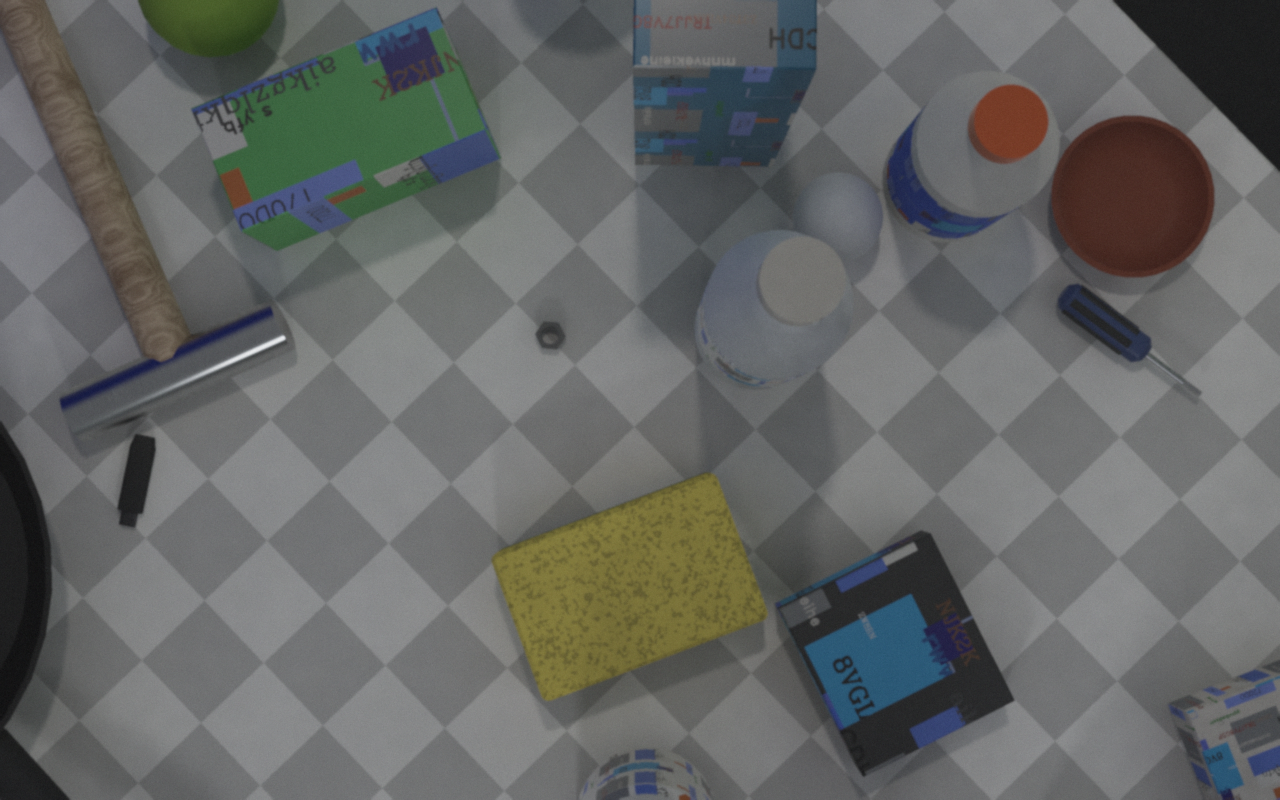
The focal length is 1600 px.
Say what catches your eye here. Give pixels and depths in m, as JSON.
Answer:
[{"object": "hammer", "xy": [126, 254], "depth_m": 0.762}]

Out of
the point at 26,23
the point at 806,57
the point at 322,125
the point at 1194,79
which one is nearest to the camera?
the point at 806,57

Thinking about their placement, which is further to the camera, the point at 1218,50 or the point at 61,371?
the point at 1218,50

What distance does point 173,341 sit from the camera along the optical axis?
76.3 centimetres

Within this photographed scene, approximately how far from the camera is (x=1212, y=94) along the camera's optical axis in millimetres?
1699

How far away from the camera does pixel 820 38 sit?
0.791 meters

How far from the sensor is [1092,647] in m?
0.782

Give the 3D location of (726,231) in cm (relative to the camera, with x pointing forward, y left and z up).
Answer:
(78.8, -4.3, 8.3)

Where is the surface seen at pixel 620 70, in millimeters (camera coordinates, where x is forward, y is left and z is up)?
(790, 10, 163)

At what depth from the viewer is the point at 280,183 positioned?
717mm

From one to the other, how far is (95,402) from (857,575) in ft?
1.213

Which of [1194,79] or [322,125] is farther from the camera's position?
[1194,79]

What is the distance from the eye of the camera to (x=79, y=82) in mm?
776

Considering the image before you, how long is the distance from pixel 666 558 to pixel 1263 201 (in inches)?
13.52

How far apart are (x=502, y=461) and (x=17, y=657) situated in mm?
248

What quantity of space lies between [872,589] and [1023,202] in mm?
194

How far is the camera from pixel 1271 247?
2.583ft

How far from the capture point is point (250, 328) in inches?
29.93
